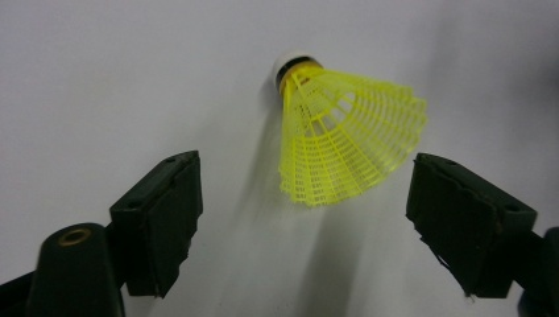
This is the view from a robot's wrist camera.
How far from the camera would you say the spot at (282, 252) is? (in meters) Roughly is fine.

0.13 m

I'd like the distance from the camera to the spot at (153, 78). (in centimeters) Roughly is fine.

17 cm

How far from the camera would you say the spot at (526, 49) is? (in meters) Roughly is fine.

0.19 m

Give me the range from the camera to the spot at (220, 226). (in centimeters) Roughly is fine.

13 cm

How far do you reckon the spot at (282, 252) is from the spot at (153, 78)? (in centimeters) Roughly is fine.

13 cm

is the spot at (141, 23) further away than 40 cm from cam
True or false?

false

